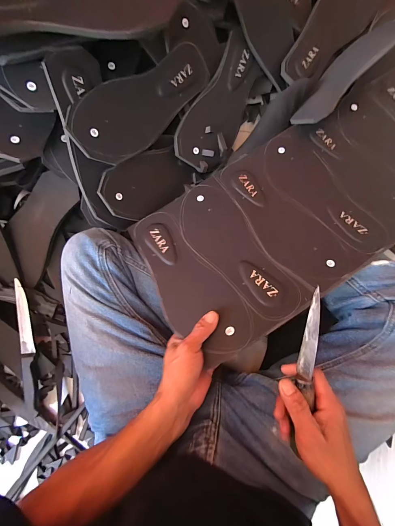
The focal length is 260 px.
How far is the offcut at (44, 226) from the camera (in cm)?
48.2
